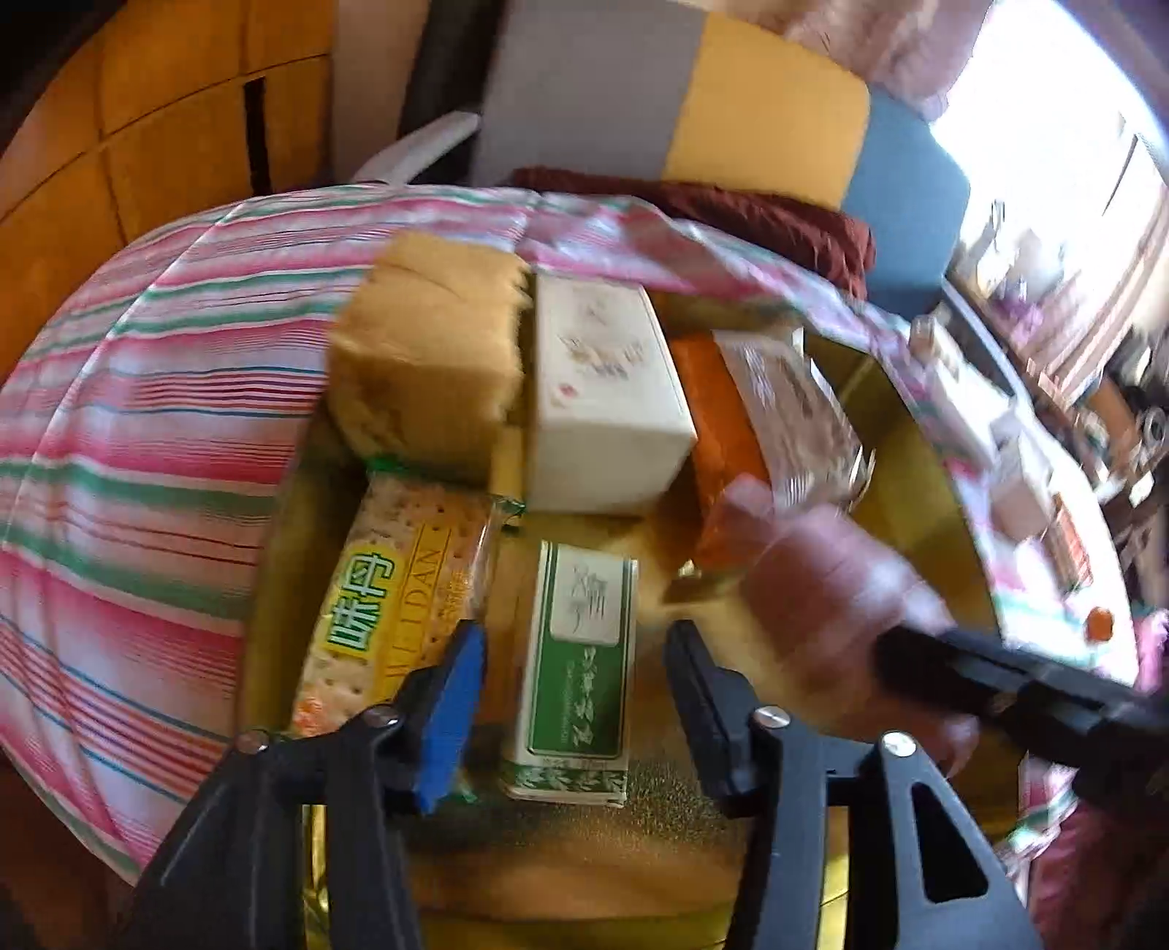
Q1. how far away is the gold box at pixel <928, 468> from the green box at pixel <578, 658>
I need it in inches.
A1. roughly 8.0 in

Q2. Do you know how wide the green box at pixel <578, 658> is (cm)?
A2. roughly 2.8 cm

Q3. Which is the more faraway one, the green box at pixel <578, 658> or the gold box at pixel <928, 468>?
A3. It's the gold box.

